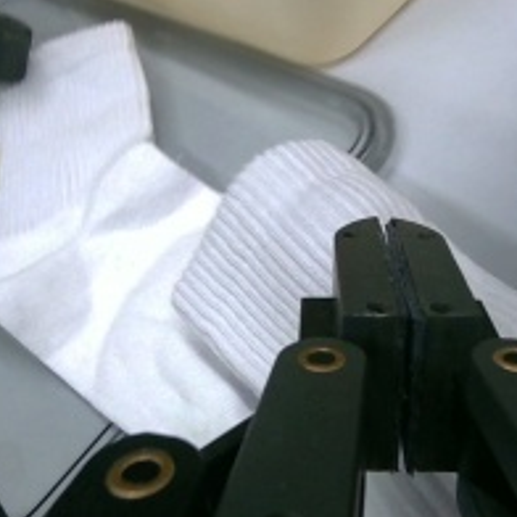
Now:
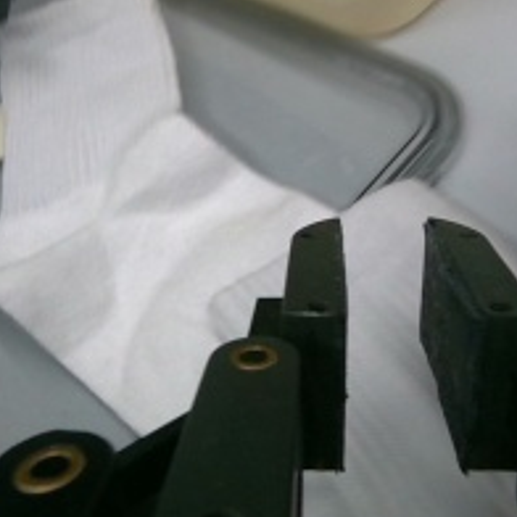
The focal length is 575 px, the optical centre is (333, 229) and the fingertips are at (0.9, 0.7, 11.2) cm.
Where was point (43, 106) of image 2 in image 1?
[32, 141]
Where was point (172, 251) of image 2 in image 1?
[141, 262]
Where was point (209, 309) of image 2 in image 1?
[171, 310]
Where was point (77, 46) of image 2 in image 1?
[62, 84]
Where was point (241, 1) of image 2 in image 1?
[205, 37]
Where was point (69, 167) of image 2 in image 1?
[54, 193]
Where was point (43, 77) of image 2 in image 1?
[32, 115]
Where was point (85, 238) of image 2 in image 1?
[65, 254]
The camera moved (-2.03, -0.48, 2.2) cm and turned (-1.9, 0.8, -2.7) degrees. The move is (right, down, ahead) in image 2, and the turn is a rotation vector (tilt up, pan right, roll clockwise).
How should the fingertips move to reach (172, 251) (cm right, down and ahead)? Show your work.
In image 1: (141, 262)
Lens distortion: small
Corrected for the turn = (141, 262) rotated by (1.9, -0.8, 2.7) degrees = (131, 234)
Disparity in x = 131 - 172 = -41 px
Pixels from centre = 131 - 333 = -202 px
Depth = (focal length × move right - pixels from centre × move ahead) / disparity = (575 × (-2.03) - (-202) × 2.2) / (-41) = (-1167.25 - (-444.4)) / (-41) = -722.85 / (-41) = 17.6 cm
Right of the camera = (x - centre x) × depth / focal length = (172 - 333) × 17.6 / 575 = -4.9 cm
Down from the camera = (y - centre y) × depth / focal length = (251 - 229) × 17.6 / 575 = 0.7 cm
Offset = (right, down, depth) - fingertips = (-4.9, 0.7, 17.6) - (0.9, 0.7, 11.2) = (-5.8, 0.0, 6.4) cm
Between the fingers? no
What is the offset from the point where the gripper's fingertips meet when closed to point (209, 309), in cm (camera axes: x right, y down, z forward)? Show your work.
In image 1: (171, 310)
Lens distortion: small
Corrected for the turn = (171, 310) rotated by (1.9, -0.8, 2.7) degrees = (160, 283)
Disparity in x = 160 - 209 = -49 px
Pixels from centre = 160 - 333 = -173 px
Depth = (focal length × move right - pixels from centre × move ahead) / disparity = (575 × (-2.03) - (-173) × 2.2) / (-49) = (-1167.25 - (-380.6)) / (-49) = -786.65 / (-49) = 16.1 cm
Right of the camera = (x - centre x) × depth / focal length = (209 - 333) × 16.1 / 575 = -3.5 cm
Down from the camera = (y - centre y) × depth / focal length = (309 - 229) × 16.1 / 575 = 2.2 cm
Offset = (right, down, depth) - fingertips = (-3.5, 2.2, 16.1) - (0.9, 0.7, 11.2) = (-4.4, 1.5, 4.9) cm
Between the fingers? no
